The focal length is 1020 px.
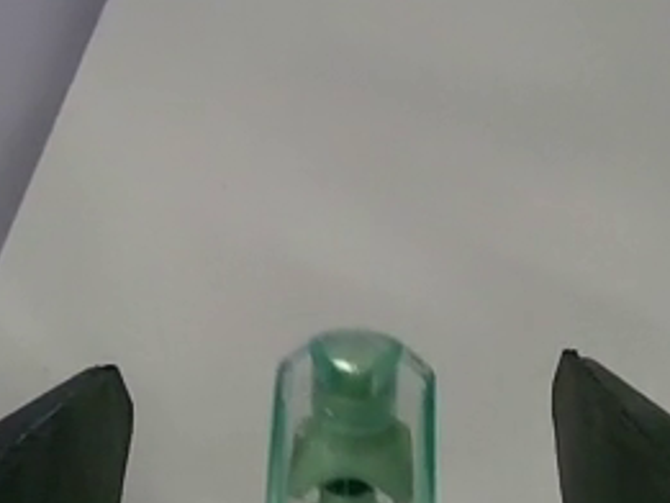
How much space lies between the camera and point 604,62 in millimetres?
374

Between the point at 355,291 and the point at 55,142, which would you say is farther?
the point at 55,142

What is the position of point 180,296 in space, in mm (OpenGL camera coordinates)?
(-76, -22, -507)

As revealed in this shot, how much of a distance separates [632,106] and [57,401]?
0.28m

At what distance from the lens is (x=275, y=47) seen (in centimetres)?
51.4

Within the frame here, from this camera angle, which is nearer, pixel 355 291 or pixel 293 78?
pixel 355 291

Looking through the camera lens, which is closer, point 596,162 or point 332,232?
point 596,162

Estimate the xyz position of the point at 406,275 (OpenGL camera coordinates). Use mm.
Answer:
(29, -10, -411)

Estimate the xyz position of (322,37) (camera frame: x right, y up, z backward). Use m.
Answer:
(-0.006, 0.103, -0.490)

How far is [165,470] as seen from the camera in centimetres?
47.9

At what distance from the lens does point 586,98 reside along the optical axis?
0.38 m

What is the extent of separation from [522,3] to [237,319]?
0.625 feet

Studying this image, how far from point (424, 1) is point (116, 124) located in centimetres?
22.4

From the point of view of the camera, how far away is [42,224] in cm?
62.1

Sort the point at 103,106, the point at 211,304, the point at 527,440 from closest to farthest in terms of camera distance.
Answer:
1. the point at 527,440
2. the point at 211,304
3. the point at 103,106

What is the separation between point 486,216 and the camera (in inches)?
15.40

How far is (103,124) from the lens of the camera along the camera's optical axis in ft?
1.98

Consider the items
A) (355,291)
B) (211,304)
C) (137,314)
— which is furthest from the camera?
(137,314)

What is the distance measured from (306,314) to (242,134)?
115 mm

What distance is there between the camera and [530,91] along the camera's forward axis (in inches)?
15.54

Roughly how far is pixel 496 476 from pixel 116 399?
236 millimetres

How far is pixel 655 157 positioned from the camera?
34.8cm

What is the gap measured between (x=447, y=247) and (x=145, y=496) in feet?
0.65
